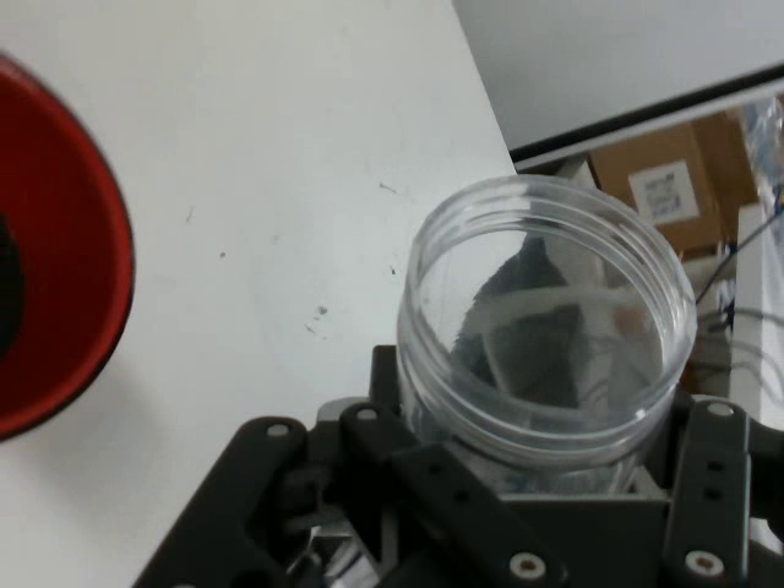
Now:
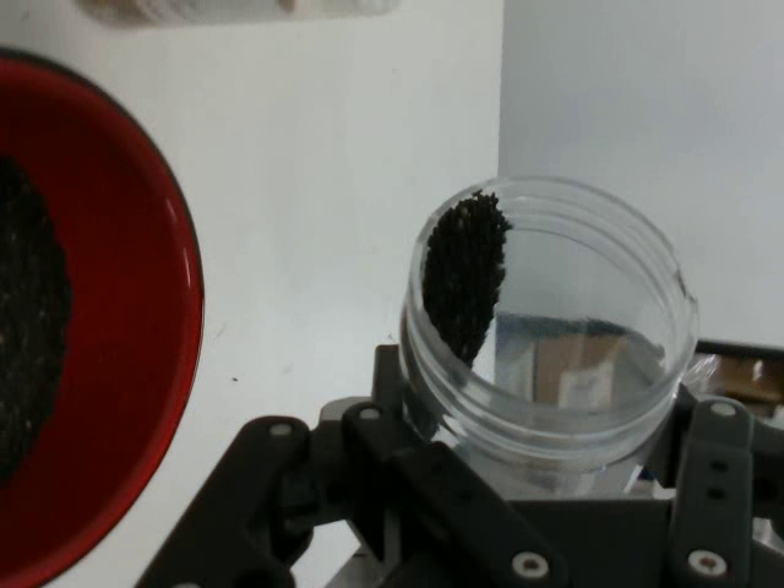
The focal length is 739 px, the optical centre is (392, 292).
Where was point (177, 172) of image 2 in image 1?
[83, 83]
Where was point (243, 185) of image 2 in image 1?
[157, 79]
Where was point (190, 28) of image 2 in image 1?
out of view
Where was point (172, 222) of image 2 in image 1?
[50, 106]
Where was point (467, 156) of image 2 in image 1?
out of view
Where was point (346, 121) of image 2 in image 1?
out of view
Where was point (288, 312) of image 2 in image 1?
[257, 183]
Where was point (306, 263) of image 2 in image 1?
[258, 135]
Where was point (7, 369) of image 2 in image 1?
out of view
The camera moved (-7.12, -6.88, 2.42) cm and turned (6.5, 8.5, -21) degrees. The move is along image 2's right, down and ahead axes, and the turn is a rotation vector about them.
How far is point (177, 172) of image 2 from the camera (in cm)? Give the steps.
Same point in image 1: (83, 83)
Lens distortion: small
Without the rotation = (83, 83) rotated by (-6.5, -8.5, 21) degrees = (47, 40)
Disparity in y = 40 − 172 = -132 px
Pixels from centre = 40 − 292 = -252 px
Depth = (focal length × move down − pixels from centre × move ahead) ÷ disparity = (739 × (-6.88) − (-252) × 2.42) ÷ (-132) = (-5084.32 − (-609.84)) ÷ (-132) = -4474.48 ÷ (-132) = 33.9 cm
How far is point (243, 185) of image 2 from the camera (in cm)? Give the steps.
Same point in image 1: (157, 79)
Lens distortion: small
Without the rotation = (157, 79) rotated by (-6.5, -8.5, 21) degrees = (123, 67)
Disparity in x = 123 − 243 = -120 px
Pixels from centre = 123 − 392 = -269 px
Depth = (focal length × move right − pixels from centre × move ahead) ÷ disparity = (739 × (-7.12) − (-269) × 2.42) ÷ (-120) = (-5261.68 − (-650.98)) ÷ (-120) = -4610.7 ÷ (-120) = 38.4 cm
